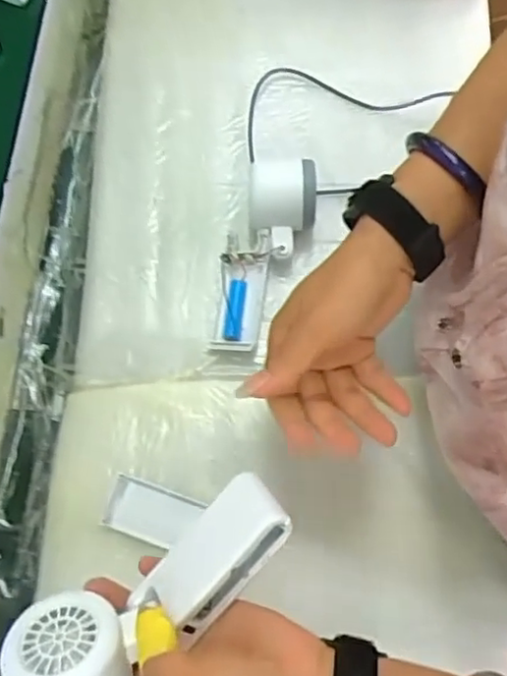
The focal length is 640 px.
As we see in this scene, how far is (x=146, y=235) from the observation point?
557mm

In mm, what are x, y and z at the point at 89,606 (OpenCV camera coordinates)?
(-85, 140, 347)

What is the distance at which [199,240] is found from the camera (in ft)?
1.82

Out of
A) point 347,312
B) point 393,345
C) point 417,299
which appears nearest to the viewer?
point 347,312

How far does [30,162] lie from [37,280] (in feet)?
0.37

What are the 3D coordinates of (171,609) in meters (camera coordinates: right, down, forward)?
(-0.042, 0.140, 0.343)

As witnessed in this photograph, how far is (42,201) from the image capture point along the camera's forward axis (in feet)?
1.87

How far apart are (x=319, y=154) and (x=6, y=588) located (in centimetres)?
43.5

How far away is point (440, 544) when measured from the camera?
1.558 ft

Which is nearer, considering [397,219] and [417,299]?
[397,219]

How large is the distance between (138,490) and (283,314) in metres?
0.19

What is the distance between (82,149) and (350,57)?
0.27m

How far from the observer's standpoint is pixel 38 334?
535 millimetres

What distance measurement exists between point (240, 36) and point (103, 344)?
13.13 inches

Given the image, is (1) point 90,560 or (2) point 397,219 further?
(1) point 90,560

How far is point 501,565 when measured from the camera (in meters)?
0.47

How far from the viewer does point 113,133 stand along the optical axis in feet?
1.94

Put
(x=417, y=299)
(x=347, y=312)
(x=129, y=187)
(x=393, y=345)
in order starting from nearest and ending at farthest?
1. (x=347, y=312)
2. (x=417, y=299)
3. (x=393, y=345)
4. (x=129, y=187)

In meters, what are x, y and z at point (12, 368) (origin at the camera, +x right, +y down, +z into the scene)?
(-0.195, 0.024, 0.526)

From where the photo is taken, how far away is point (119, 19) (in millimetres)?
627

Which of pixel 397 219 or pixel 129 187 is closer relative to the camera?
pixel 397 219

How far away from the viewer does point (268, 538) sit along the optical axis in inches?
13.37

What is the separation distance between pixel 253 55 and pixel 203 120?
0.290 ft
